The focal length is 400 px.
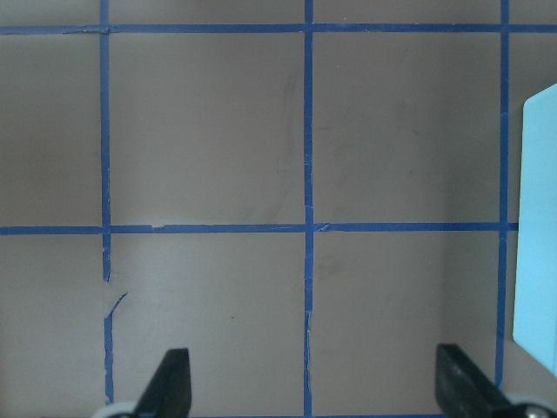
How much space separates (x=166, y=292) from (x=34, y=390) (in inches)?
8.16

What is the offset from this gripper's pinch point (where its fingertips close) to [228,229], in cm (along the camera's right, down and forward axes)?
(-7.8, -3.2, 32.9)

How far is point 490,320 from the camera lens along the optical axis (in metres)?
0.50

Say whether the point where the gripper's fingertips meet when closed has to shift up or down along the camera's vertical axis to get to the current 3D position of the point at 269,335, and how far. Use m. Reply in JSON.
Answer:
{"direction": "down", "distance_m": 0.099}

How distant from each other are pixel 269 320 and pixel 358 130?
256 mm

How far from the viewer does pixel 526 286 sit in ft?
1.56

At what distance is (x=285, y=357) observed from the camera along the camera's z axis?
49.7 centimetres

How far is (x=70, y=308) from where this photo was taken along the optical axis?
0.49 meters

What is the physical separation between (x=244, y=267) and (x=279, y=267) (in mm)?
42

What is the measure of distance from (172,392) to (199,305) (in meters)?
0.38

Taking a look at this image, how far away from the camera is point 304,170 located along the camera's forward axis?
48.7cm

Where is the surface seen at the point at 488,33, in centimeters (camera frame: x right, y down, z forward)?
(24.6, -20.8, 48.2)

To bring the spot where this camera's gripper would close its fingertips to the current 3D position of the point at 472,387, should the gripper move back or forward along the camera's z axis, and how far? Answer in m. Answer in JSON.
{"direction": "back", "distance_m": 0.042}

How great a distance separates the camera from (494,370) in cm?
50.1

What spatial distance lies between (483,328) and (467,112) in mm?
267

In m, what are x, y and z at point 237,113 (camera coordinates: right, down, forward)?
(-0.056, -0.111, 0.483)

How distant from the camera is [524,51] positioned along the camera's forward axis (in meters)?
0.48

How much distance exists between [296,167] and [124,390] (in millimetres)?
347

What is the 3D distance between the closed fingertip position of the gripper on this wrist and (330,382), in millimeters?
378

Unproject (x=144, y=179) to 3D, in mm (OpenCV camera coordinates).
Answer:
(-167, -32, 485)

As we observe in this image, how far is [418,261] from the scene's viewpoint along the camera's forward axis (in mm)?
493

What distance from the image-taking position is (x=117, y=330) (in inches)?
19.41
